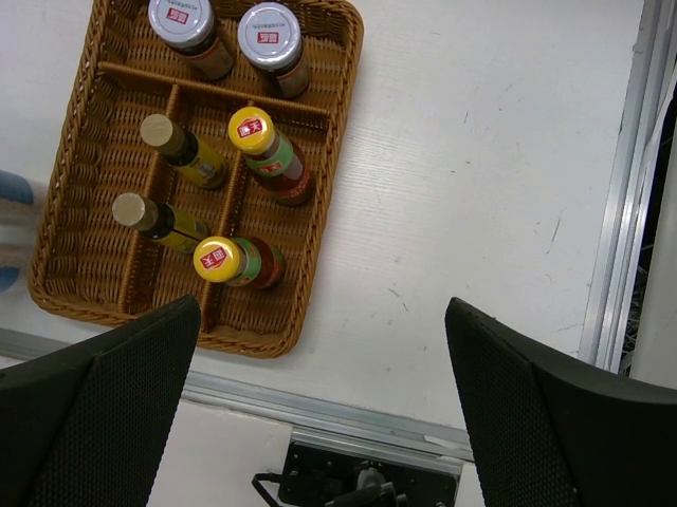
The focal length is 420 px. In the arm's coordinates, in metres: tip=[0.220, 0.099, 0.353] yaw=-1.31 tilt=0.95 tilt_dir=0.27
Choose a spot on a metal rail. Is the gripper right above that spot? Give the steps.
Metal rail: pixel (423, 428)
Spot straight below the gripper: (337, 291)
Error right in the image ≈ 0.102 m
Error up in the image ≈ -0.161 m
Image right, in the arm's axes = (cos(yaw), sin(yaw)) = (cos(-1.31), sin(-1.31)) = (0.258, -0.966)
Image up, in the arm's axes = (-sin(yaw), cos(yaw)) = (0.966, 0.258)
Move = error right * image right + error up * image up = 0.102 * (0.258, -0.966) + (-0.161) * (0.966, 0.258) = (-0.129, -0.140) m
Target = tip + move = (0.220, 0.099) + (-0.129, -0.140) = (0.091, -0.041) m
Distance to move = sqrt((-0.129)^2 + (-0.140)^2) = 0.190 m
Lined up (within 0.02 m)? 0.190 >= 0.02, so no
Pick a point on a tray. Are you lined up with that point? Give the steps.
Tray: pixel (328, 137)
Spot straight below the gripper: (337, 291)
Error right in the image ≈ -0.009 m
Error up in the image ≈ 0.163 m
Image right, in the arm's axes = (cos(yaw), sin(yaw)) = (cos(-1.31), sin(-1.31)) = (0.258, -0.966)
Image up, in the arm's axes = (-sin(yaw), cos(yaw)) = (0.966, 0.258)
Move = error right * image right + error up * image up = -0.009 * (0.258, -0.966) + 0.163 * (0.966, 0.258) = (0.155, 0.051) m
Target = tip + move = (0.220, 0.099) + (0.155, 0.051) = (0.375, 0.150) m
Distance to move = sqrt(0.155^2 + 0.051^2) = 0.163 m
Lined up (within 0.02 m)? 0.163 >= 0.02, so no
